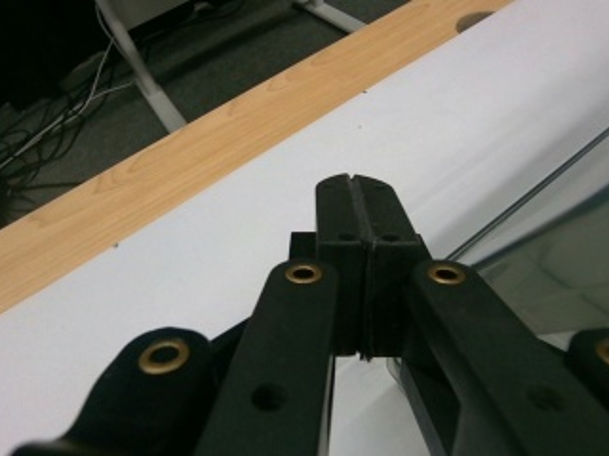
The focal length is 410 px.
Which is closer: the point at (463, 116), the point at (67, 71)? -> the point at (463, 116)
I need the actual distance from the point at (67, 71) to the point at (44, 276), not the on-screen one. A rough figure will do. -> roughly 1775 millimeters
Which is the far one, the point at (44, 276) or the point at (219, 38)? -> the point at (219, 38)
